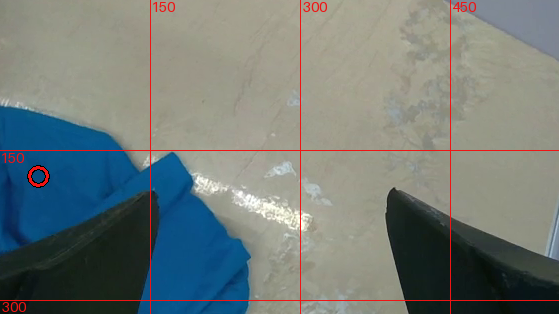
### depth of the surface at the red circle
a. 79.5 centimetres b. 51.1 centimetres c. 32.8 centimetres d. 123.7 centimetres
c. 32.8 centimetres

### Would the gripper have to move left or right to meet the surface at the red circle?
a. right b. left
b. left

